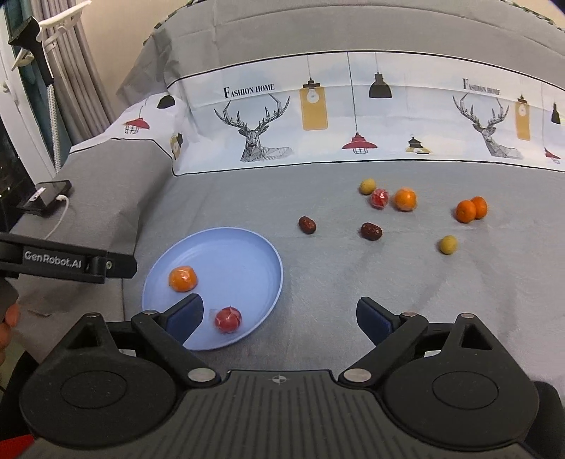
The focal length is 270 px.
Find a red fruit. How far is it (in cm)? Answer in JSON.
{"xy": [228, 319], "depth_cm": 28.6}
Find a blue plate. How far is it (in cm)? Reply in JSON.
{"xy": [238, 267], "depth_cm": 36.3}
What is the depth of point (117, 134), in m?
0.47
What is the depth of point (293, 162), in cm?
54.9
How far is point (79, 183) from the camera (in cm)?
35.6
